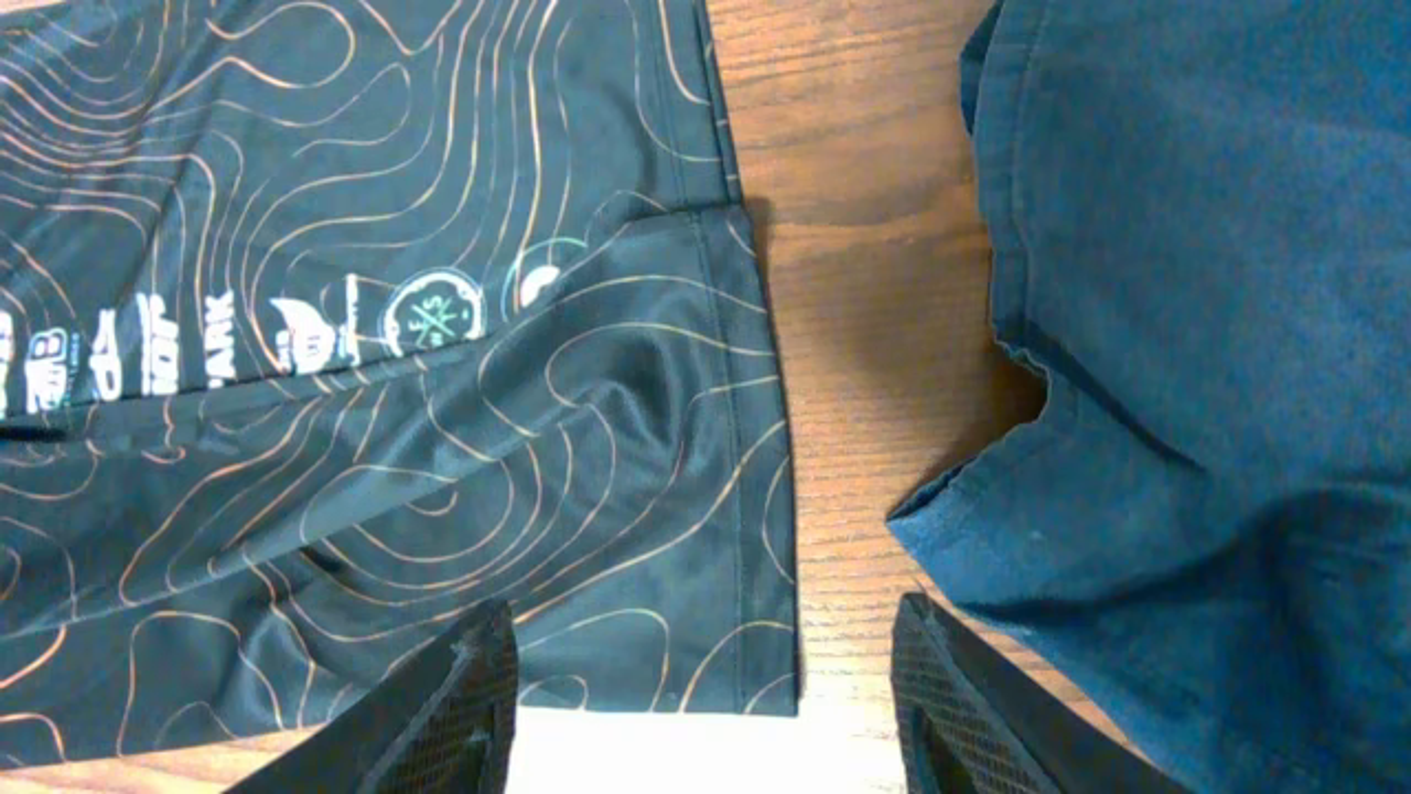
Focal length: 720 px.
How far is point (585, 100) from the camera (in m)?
0.284
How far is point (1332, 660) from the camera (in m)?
0.178
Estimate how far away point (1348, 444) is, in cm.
19.1
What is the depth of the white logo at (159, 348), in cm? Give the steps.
Actual size ≈ 4.3 cm
Endpoints: (157, 295), (161, 392)
Size in pixels = √((161 - 157)² + (392 - 295)²) = 97 px
Distance from the camera = focal length × actual size / size in pixels = 720 × 4.3 / 97 = 31.9 cm
